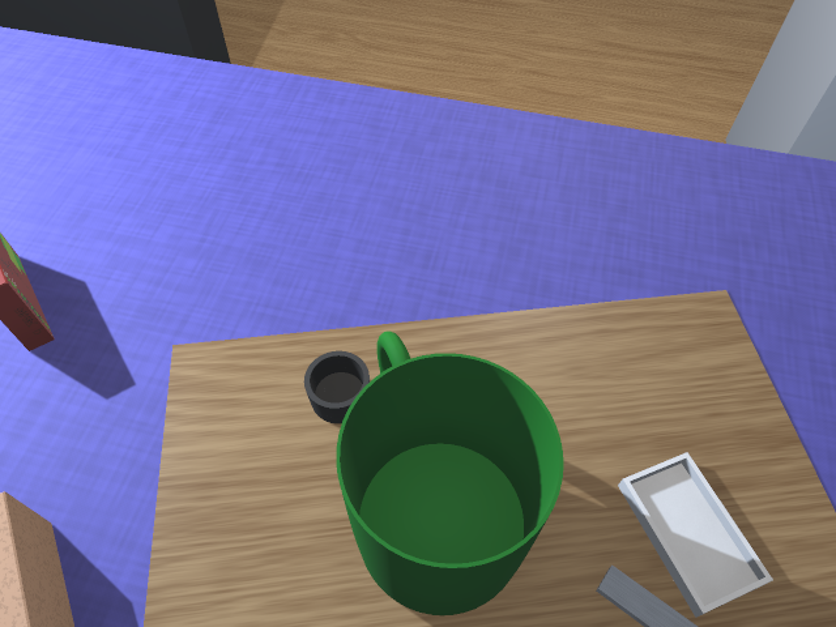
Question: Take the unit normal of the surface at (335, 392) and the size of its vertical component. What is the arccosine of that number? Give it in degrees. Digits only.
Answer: 0

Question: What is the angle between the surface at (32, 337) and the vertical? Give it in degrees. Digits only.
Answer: 0

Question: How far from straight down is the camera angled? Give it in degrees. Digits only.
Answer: 35

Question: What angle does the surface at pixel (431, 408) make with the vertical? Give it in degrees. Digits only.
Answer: 1

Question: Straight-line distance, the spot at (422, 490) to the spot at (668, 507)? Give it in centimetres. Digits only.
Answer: 13.9

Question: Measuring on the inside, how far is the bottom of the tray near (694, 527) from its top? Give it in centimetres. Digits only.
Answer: 0.8

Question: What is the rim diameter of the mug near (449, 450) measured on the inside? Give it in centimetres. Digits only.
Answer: 9.4

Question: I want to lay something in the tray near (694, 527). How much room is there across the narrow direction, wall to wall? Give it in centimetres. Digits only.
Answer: 3.8

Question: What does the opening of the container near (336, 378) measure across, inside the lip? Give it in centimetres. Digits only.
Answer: 3.2

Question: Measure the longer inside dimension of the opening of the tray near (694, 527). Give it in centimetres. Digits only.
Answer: 7.1

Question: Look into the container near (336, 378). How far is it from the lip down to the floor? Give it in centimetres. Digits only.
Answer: 1.9

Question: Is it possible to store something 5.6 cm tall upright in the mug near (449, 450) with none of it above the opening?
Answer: yes

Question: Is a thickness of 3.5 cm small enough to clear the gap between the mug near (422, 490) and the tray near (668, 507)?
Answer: yes

